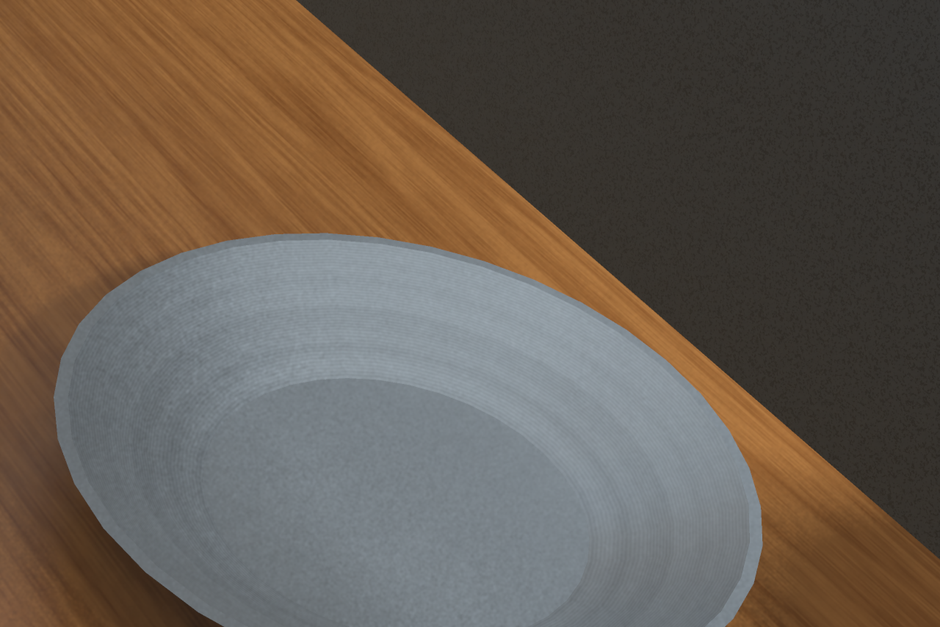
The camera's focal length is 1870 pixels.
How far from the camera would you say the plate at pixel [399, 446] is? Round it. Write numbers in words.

forty-five centimetres

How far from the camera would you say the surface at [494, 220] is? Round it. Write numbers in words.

fifty-six centimetres

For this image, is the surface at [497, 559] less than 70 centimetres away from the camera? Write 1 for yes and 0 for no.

1

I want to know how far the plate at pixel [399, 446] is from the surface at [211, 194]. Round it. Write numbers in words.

twelve centimetres

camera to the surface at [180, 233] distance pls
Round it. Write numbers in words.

fifty-one centimetres

